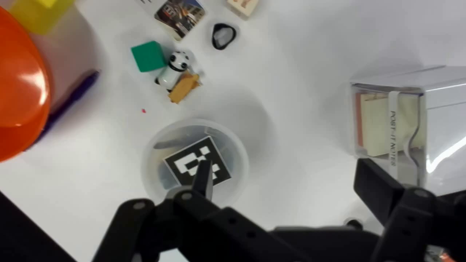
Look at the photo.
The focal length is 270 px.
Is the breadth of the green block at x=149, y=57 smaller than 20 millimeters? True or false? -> False.
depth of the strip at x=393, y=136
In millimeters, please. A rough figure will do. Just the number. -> 281
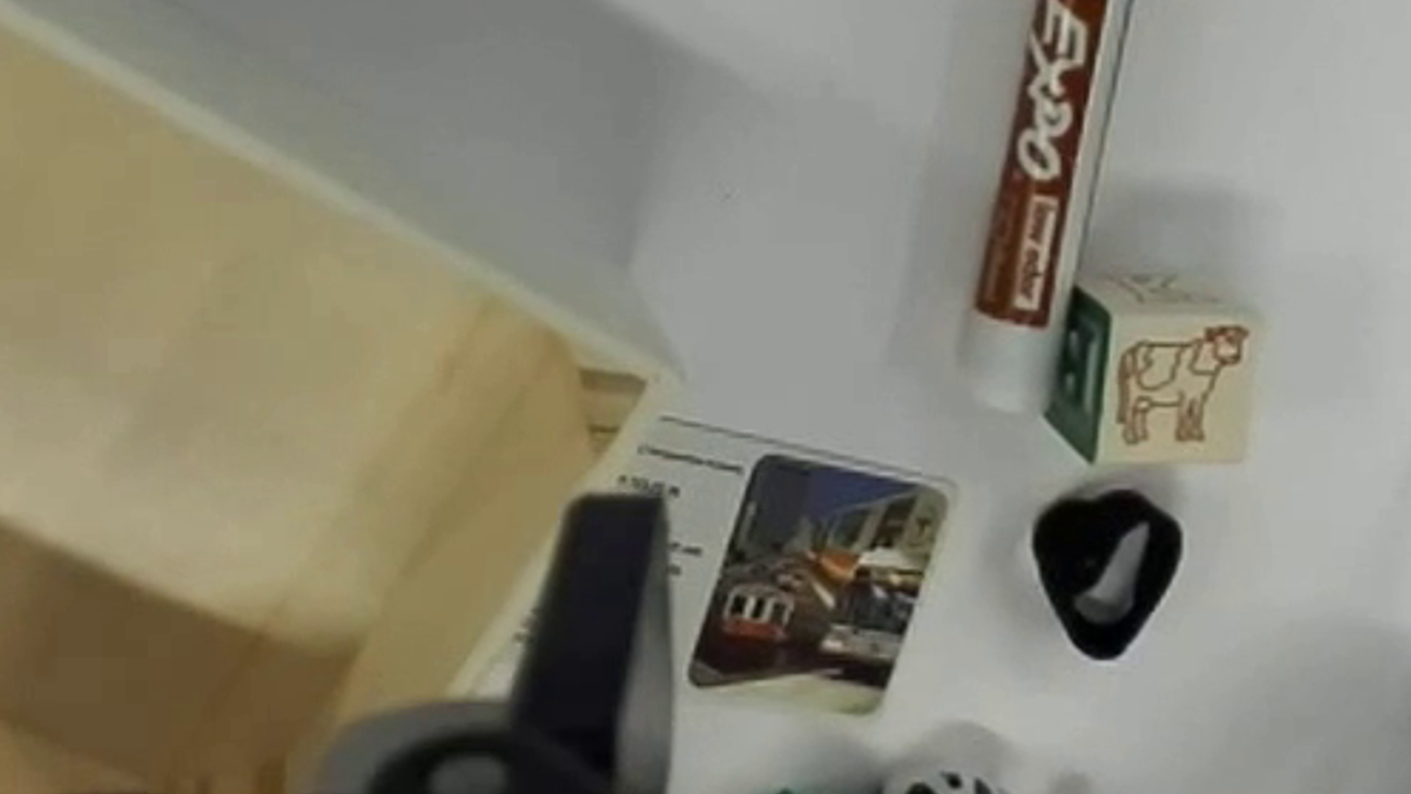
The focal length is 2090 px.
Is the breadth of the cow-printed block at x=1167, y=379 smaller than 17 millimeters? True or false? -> False.
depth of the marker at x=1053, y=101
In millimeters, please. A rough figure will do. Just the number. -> 377
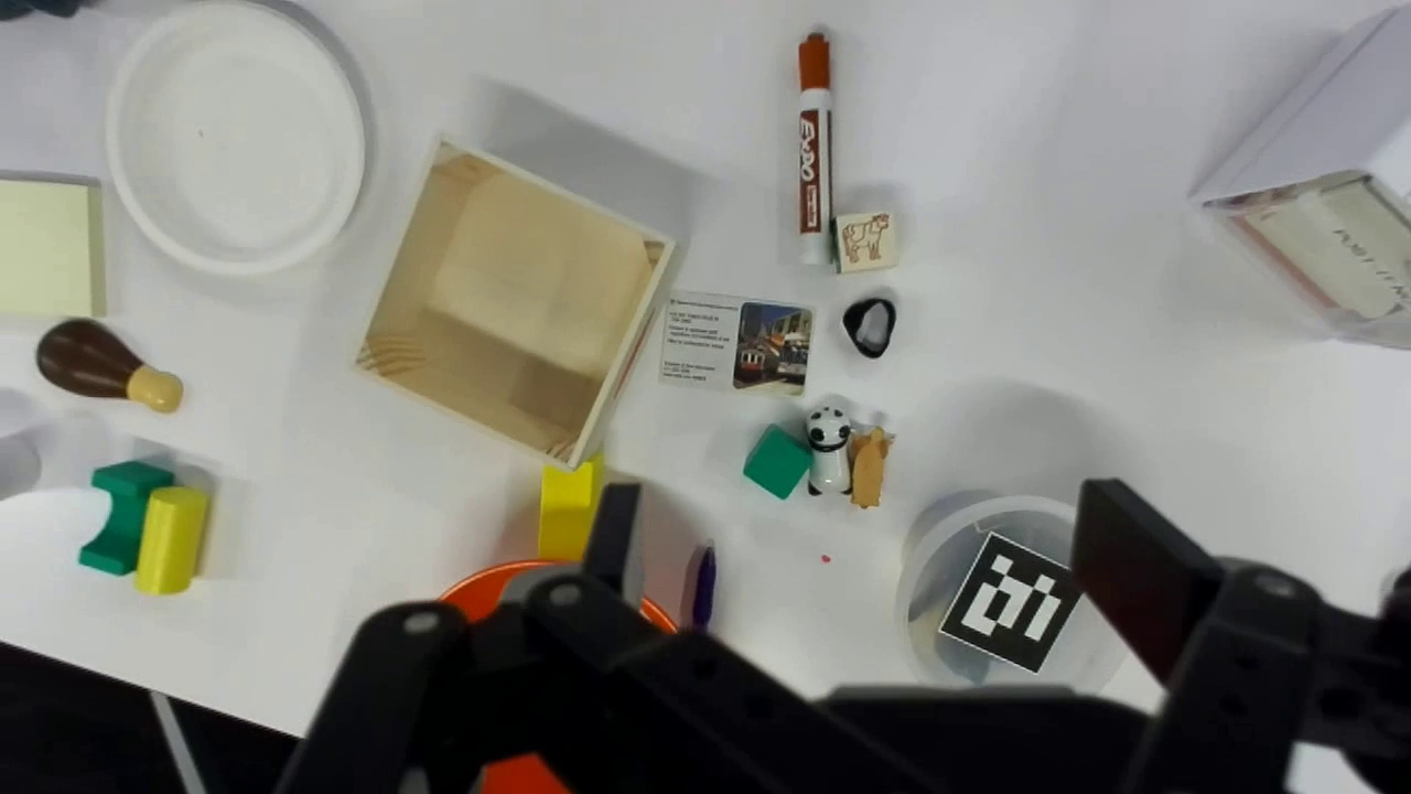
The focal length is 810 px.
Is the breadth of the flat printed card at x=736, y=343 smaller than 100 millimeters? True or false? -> True.
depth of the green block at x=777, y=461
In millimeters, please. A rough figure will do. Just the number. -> 457
